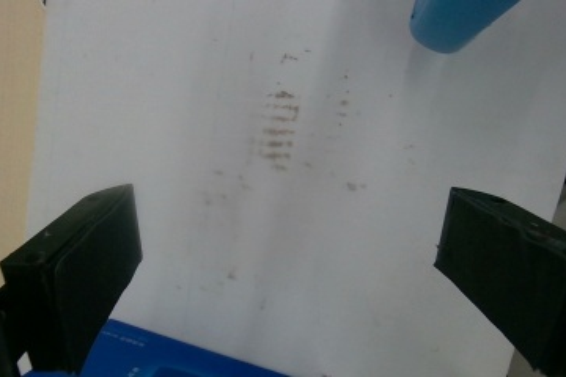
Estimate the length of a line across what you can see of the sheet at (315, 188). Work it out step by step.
Physical span ≈ 50.6 cm
Opposite edges: (32, 188), (560, 188)
Span in the image = 560 - 32 = 528 px
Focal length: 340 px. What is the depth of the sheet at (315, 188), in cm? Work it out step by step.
Distance = focal length × physical span / span in the image = 340 × 50.6 / 528 = 32.6 cm
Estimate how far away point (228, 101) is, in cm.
32.5
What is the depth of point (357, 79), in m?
0.300
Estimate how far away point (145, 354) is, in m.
0.321
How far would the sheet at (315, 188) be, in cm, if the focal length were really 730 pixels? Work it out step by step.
Distance = focal length × physical span / span in the image = 730 × 50.6 / 528 = 70.0 cm
